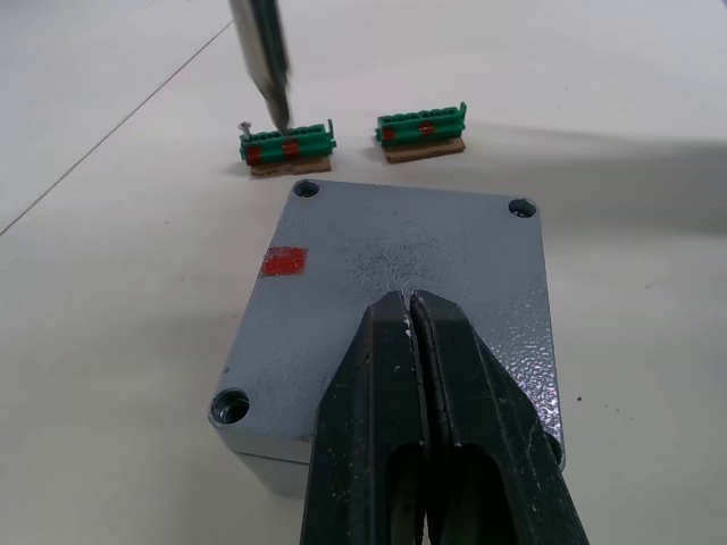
What is the distance between the camera and the spot at pixel [253, 458]? Measure in centimetres. Roughly is fine.
Answer: 10 cm.
What is the distance between the camera and the shallow square grey cast-looking lid at pixel [397, 274]? Measure in centimetres. Roughly is fine.
Answer: 11 cm.
What is the distance between the camera and the spot at pixel [202, 277]? Measure in centimetres. Roughly is fine.
Answer: 17 cm.
What is the distance between the camera and the spot at pixel [192, 528]? Measure in centimetres. Roughly is fine.
Answer: 11 cm.
What is the distance between the camera and the spot at pixel [453, 383]? Measure in centimetres. Roughly is fine.
Answer: 6 cm.
What is the distance between the camera and the spot at pixel [625, 526]? Measure in centimetres. Roughly is fine.
Answer: 11 cm.
Measure how far the shallow square grey cast-looking lid at pixel [397, 274] and the spot at pixel [385, 352] are from each other. Measure in centimetres. Roughly is fine.
Answer: 4 cm.
So how far away from us is the spot at pixel [484, 243] in this picture? Measure in centimetres. Roughly is fine.
Answer: 12 cm.
